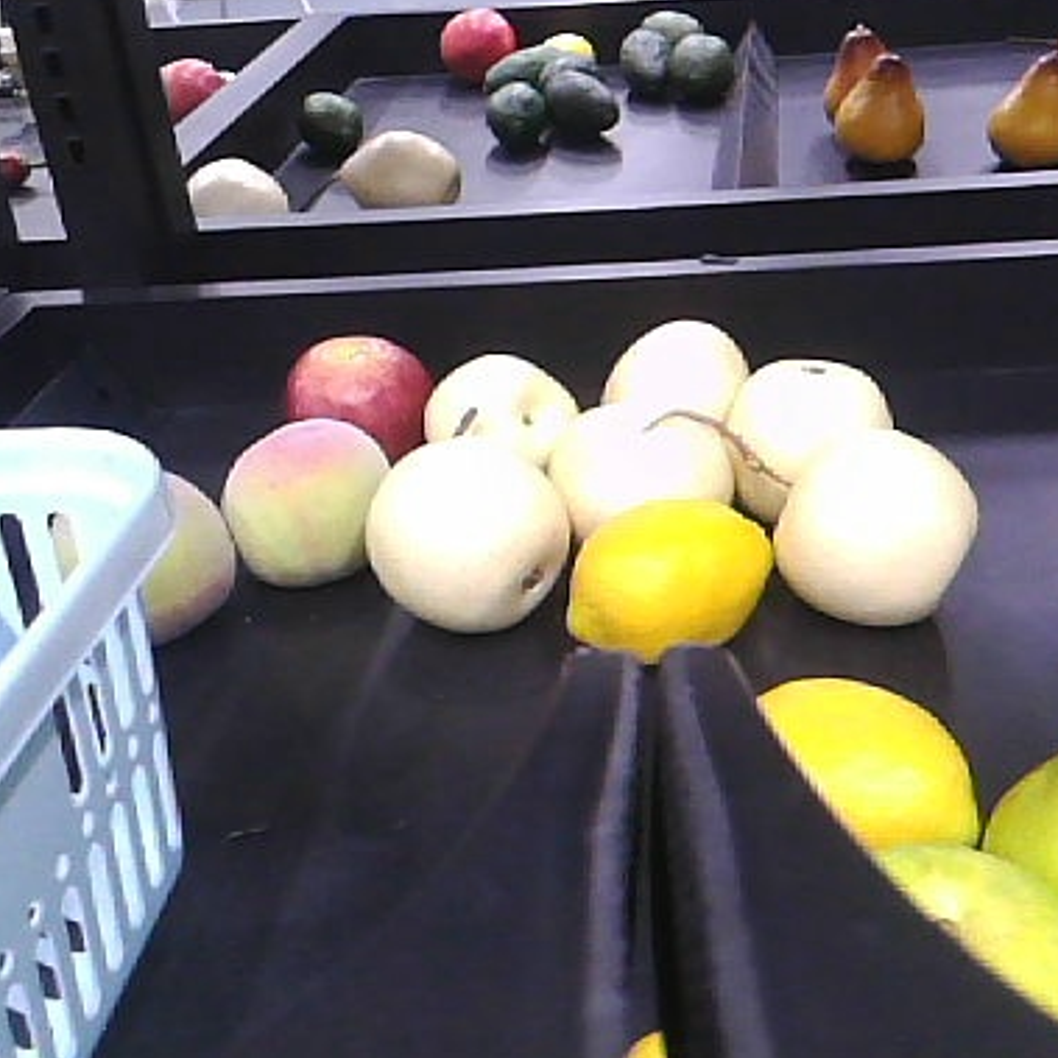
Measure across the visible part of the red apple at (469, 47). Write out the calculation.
True span: about 8.0 cm
Edges: (448, 69), (502, 15)
Span in the image = sqrt((502 - 448)^2 + (69 - 15)^2) = 76 px
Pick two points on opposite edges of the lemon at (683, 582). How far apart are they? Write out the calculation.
True span: about 7.4 cm
Edges: (581, 550), (754, 605)
Span in the image = sqrt((754 - 581)^2 + (605 - 550)^2) = 182 px
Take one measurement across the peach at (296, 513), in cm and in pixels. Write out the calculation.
True span: about 7.9 cm
Edges: (279, 583), (321, 418)
Span in the image = sqrt((321 - 279)^2 + (583 - 418)^2) = 170 px
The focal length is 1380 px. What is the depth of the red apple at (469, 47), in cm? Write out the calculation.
Depth = focal length * true span / span in the image = 1380 * 8.0 / 76 = 145.3 cm
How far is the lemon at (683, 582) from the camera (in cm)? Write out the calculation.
Depth = focal length * true span / span in the image = 1380 * 7.4 / 182 = 56.1 cm
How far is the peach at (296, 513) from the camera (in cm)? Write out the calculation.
Depth = focal length * true span / span in the image = 1380 * 7.9 / 170 = 64.1 cm
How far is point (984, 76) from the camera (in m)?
1.403
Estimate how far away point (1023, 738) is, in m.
0.516
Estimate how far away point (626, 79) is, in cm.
142.9
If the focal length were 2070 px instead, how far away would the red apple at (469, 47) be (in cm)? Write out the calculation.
Depth = focal length * true span / span in the image = 2070 * 8.0 / 76 = 217.9 cm
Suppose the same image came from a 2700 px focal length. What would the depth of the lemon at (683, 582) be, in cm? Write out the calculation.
Depth = focal length * true span / span in the image = 2700 * 7.4 / 182 = 109.8 cm
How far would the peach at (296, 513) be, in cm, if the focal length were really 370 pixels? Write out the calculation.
Depth = focal length * true span / span in the image = 370 * 7.9 / 170 = 17.2 cm
